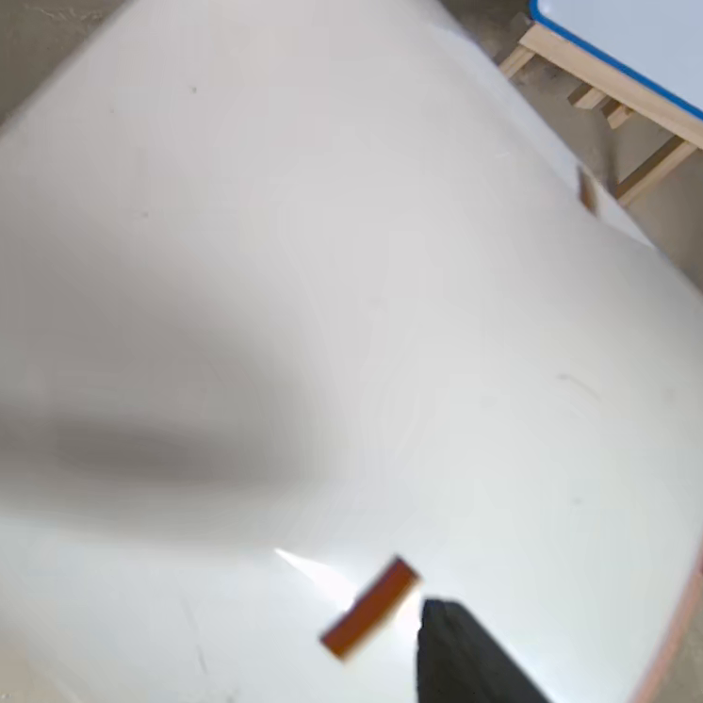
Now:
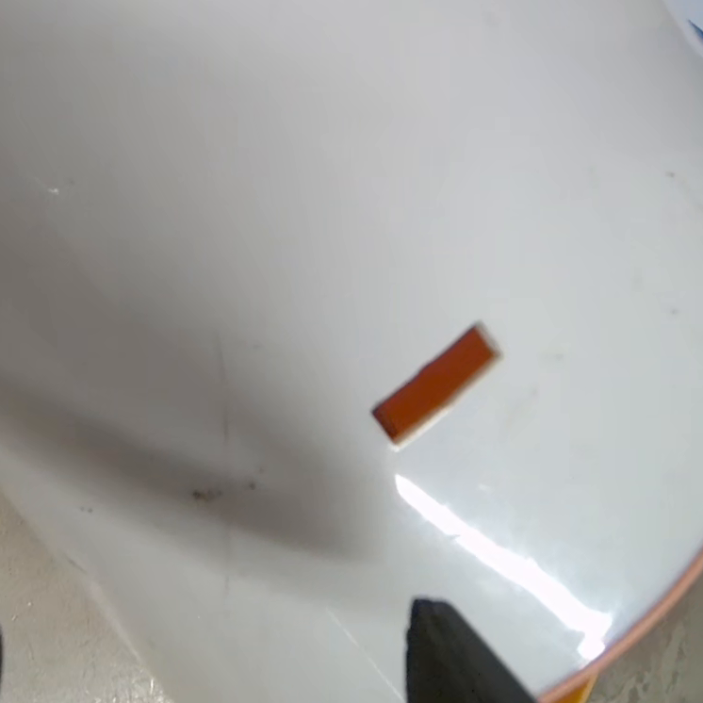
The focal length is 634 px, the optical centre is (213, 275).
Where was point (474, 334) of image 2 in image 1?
moved
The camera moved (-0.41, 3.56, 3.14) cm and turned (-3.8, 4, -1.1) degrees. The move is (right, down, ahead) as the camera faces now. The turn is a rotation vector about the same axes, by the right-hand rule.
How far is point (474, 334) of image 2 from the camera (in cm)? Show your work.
Same point in image 1: it moved, so can't triangulate
Estimated depth ~ 10.4 cm
